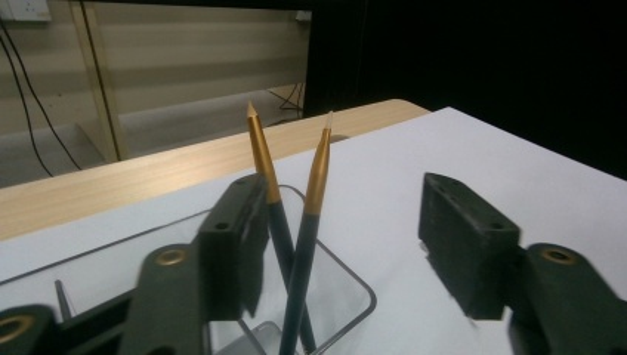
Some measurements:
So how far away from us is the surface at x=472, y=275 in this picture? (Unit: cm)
7.4
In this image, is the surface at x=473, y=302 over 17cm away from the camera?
no
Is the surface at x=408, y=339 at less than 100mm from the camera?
no
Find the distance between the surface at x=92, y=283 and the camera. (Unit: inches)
3.9
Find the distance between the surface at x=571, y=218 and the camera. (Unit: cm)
33.4
